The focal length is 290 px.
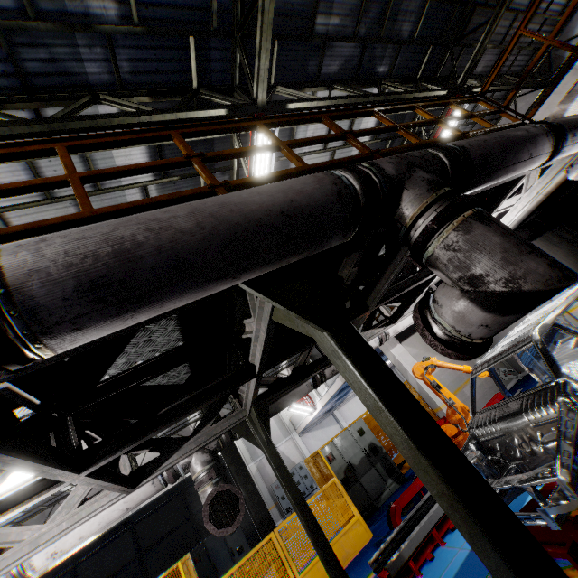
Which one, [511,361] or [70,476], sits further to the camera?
[511,361]

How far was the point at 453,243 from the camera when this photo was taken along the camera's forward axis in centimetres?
180

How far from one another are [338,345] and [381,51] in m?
9.76

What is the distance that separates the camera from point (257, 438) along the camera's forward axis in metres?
4.83

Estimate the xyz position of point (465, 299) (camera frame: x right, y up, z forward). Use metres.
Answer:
(1.12, -0.07, 1.84)

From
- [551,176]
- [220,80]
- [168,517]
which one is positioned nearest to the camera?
[551,176]

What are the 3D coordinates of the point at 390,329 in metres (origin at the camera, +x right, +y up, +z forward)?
(2.46, -0.97, 6.98)

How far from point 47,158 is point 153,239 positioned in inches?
248

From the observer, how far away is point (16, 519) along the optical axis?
1719cm

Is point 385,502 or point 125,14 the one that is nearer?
point 125,14

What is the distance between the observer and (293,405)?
18.4m

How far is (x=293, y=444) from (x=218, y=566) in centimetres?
1286

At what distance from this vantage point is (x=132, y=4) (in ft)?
15.4

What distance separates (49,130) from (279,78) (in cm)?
508

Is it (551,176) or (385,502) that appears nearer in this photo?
(551,176)

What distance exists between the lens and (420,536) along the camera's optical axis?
16.1 ft

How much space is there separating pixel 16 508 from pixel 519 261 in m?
4.25

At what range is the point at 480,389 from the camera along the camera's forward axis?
1002cm

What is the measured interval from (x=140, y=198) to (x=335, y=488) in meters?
9.06

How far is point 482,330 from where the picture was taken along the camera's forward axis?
6.20 ft

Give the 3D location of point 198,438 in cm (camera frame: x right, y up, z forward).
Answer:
(-151, -248, 479)

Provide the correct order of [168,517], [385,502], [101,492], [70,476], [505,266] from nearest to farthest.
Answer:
[505,266]
[70,476]
[101,492]
[385,502]
[168,517]

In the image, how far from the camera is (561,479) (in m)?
2.64
